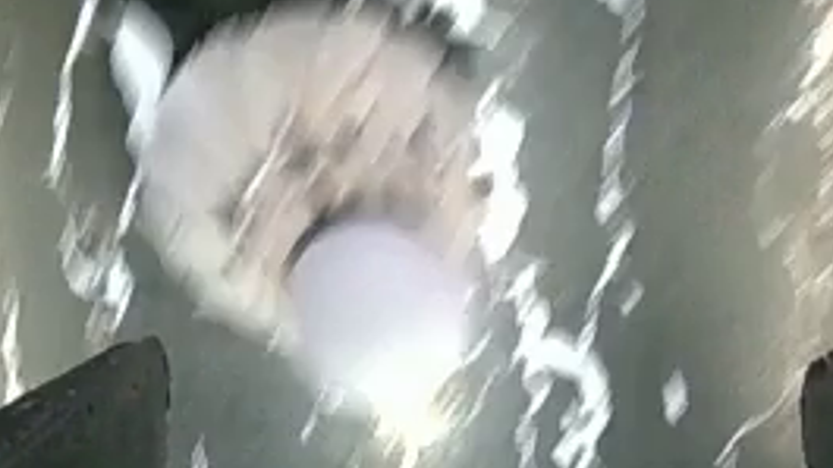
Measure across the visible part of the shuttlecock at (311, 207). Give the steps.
Actual size ≈ 6.3 cm
Opposite edges: (152, 237), (471, 178)
Size in pixels = √((471 − 152)² + (237 − 178)²) = 324 px
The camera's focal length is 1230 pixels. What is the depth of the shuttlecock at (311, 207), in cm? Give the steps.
Depth = focal length × actual size / size in pixels = 1230 × 6.3 / 324 = 23.9 cm
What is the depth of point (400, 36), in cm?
23.3
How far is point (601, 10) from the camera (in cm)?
24.2
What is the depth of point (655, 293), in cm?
26.5
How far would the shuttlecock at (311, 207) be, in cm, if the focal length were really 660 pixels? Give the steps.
Depth = focal length × actual size / size in pixels = 660 × 6.3 / 324 = 12.8 cm
